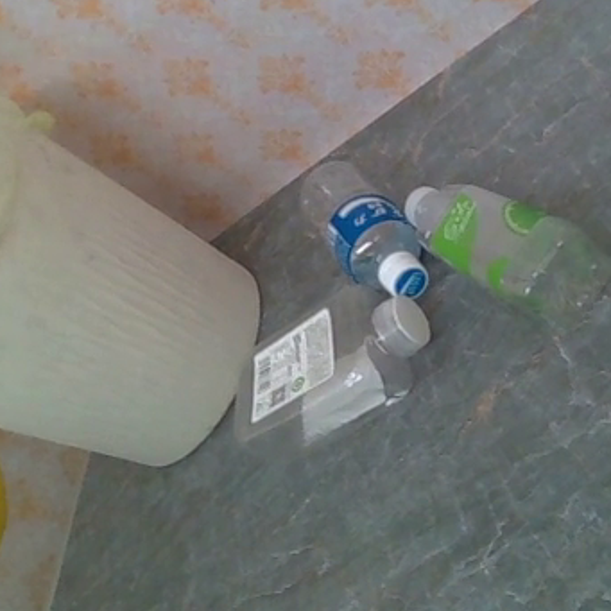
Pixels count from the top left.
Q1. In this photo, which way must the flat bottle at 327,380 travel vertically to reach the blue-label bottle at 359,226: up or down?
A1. up

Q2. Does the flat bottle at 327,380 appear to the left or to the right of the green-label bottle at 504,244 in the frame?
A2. left

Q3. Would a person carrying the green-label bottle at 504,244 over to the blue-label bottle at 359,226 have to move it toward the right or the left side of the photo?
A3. left

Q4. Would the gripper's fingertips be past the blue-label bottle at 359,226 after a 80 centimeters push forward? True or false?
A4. true

